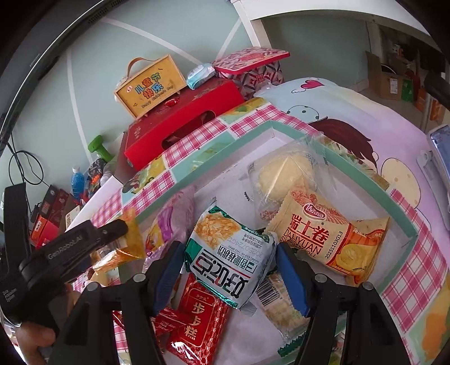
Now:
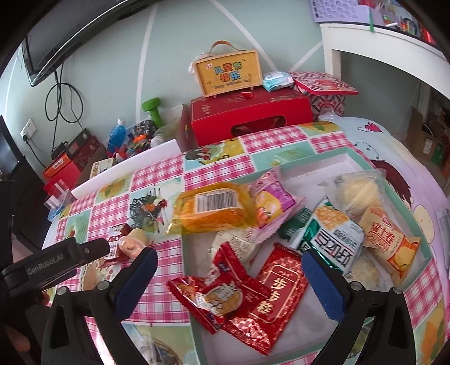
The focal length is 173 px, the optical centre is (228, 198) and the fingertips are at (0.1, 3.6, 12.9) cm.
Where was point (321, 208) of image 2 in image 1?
[203, 220]
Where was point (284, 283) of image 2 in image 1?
[202, 307]
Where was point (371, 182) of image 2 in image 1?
[287, 160]
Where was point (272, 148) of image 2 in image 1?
[190, 154]
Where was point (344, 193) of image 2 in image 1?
[256, 186]
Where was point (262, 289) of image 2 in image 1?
[178, 316]
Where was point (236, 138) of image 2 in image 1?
[160, 155]
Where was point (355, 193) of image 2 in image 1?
[269, 181]
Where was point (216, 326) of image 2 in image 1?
[161, 349]
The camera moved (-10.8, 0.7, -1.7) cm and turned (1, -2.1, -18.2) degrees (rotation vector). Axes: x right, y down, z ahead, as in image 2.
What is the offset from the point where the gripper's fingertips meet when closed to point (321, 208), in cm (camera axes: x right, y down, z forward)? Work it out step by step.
Match in image 1: (203, 220)
Lens distortion: too large to triangulate
Depth ≈ 15.1 cm
Right of the camera ≈ 9.1 cm
Down from the camera ≈ 1.0 cm
From the fingertips = (right, down, depth) - fingertips = (9.1, 1.0, 15.1) - (0.1, 3.6, 12.9) = (9.0, -2.6, 2.2) cm
Is that point where the fingertips would close? no
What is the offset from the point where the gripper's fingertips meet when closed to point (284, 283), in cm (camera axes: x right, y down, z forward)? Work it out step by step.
Match in image 1: (202, 307)
Lens distortion: too large to triangulate
Depth ≈ 15.5 cm
Right of the camera ≈ 5.7 cm
Down from the camera ≈ 8.8 cm
From the fingertips = (right, down, depth) - fingertips = (5.7, 8.8, 15.5) - (0.1, 3.6, 12.9) = (5.6, 5.2, 2.6) cm
Is that point where the fingertips would close? no
